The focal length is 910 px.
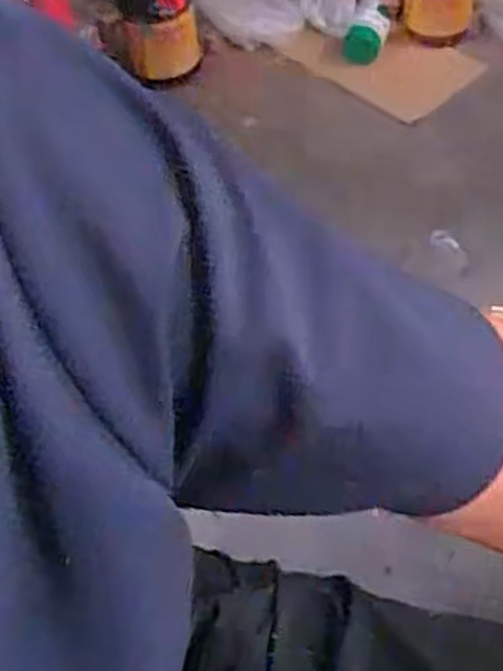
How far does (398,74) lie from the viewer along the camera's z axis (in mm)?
1399

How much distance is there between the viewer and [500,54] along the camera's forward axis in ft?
4.430

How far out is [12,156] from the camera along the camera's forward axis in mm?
191

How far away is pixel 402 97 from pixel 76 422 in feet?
4.166

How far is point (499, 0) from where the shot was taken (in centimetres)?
138.9

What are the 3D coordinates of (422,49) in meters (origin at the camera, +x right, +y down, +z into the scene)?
(0.268, -0.450, 1.385)

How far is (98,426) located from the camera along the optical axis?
0.221 m

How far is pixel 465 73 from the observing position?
136.1 centimetres

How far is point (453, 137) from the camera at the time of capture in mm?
1329

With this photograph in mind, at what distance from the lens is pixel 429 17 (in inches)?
53.89

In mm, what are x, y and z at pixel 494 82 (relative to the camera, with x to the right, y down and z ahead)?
(370, -385, 1334)

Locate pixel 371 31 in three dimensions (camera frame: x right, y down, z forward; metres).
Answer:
(0.185, -0.472, 1.371)

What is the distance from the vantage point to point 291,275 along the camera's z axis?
244 millimetres
